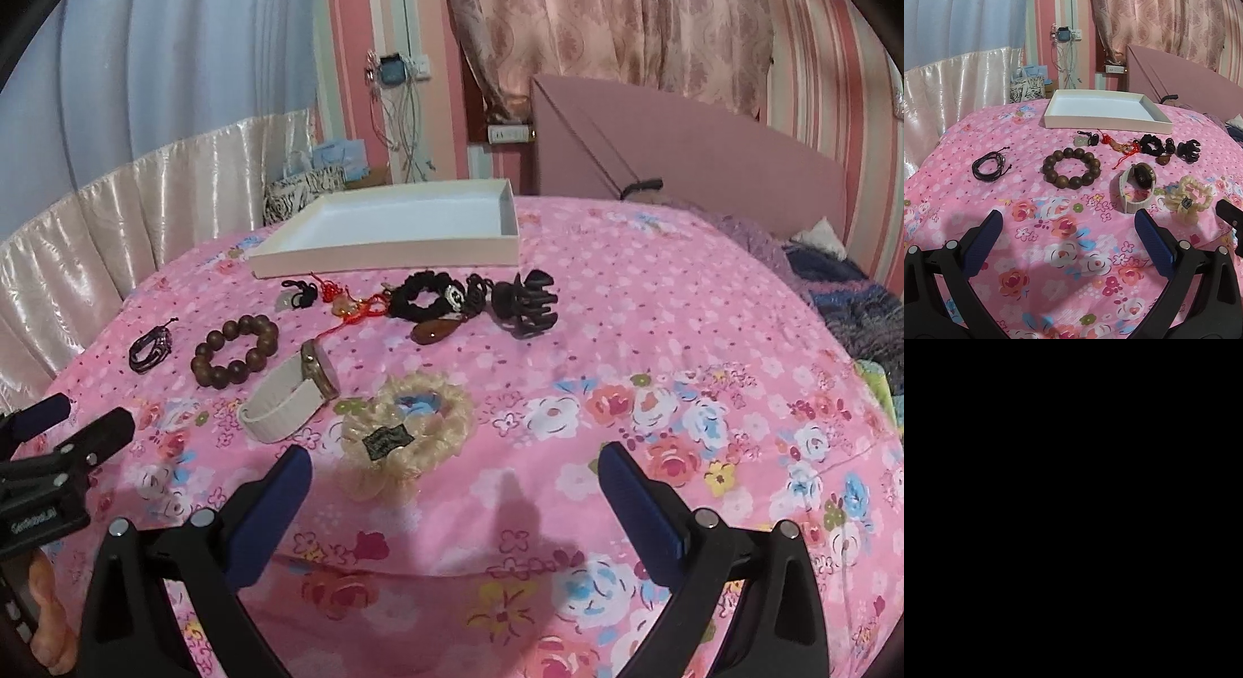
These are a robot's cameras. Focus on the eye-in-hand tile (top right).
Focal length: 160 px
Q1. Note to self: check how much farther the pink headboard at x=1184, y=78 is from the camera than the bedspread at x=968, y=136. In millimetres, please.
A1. 637 mm

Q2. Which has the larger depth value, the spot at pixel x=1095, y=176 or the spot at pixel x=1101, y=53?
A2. the spot at pixel x=1101, y=53

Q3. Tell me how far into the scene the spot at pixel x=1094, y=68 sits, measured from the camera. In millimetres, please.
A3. 1076 mm

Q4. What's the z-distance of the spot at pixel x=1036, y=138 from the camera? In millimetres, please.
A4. 344 mm

